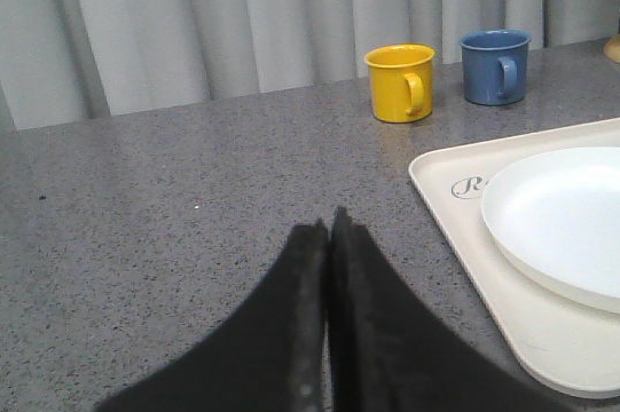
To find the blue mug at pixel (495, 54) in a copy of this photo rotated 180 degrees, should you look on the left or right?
Left
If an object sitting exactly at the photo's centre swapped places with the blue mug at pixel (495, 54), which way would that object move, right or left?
Right
